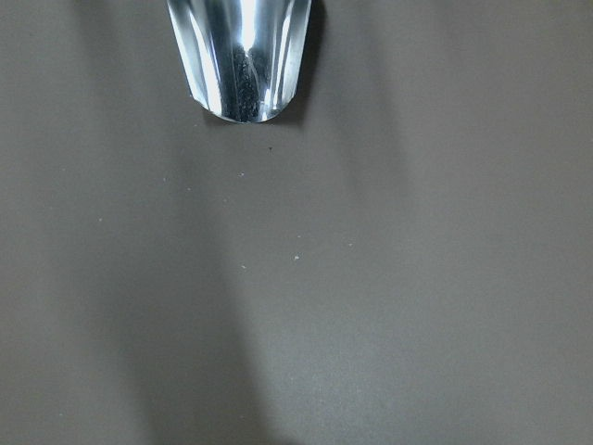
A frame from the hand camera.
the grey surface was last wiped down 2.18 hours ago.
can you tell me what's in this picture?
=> it's a mostly bare grey surface with a few tiny specks and soft shadows, and a shiny, rounded metal piece coming in from the top.
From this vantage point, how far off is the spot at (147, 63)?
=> Roughly 0.300 metres from the viewpoint.
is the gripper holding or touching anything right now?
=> i can't see it gripping any object, there's just a shiny curved metal piece poking in at the top edge.
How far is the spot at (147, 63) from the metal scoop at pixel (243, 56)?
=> About 0.073 metres.
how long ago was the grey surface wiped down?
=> it was wiped down 2.18 hours ago.
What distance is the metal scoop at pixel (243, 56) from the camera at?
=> Approximately 0.280 metres.
